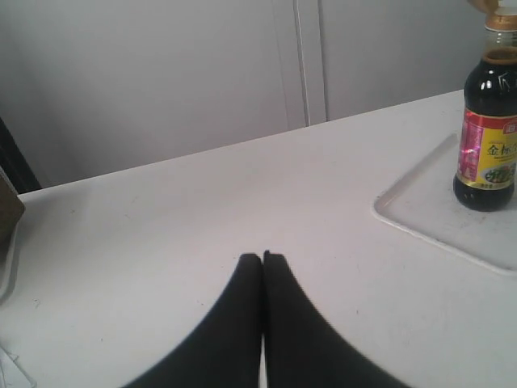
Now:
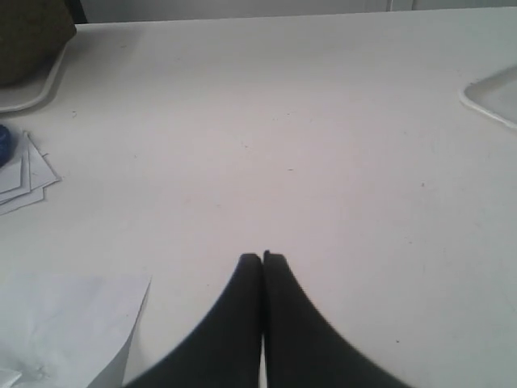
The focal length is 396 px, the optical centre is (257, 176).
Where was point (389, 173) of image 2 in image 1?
[328, 306]
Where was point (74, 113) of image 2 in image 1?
[36, 302]
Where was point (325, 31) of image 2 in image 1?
[252, 160]
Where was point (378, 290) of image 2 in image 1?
out of view
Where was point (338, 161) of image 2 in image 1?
hidden
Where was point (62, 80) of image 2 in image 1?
[19, 264]
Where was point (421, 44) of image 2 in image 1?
[333, 159]
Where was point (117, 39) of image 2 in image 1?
[65, 204]
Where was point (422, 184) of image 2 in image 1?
[356, 312]
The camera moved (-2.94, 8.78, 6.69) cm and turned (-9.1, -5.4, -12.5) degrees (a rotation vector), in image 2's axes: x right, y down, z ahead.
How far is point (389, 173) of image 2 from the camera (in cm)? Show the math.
Same point in image 1: (328, 306)
Lens distortion: small
Corrected for the turn = (328, 306) rotated by (9.1, 5.4, 12.5) degrees = (341, 257)
Parallax in y = 257 − 173 = 84 px
Pixels from centre = 257 − 176 = 81 px
Depth = (focal length × move down − pixels from centre × move ahead) / parallax = (396 × 8.78 − 81 × 6.69) / 84 = (3476.88 − 541.89) / 84 = 2934.99 / 84 = 34.9 cm
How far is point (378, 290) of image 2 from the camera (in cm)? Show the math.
Same point in image 1: out of view, so can't triangulate
Estimated depth ≈ 26.7 cm
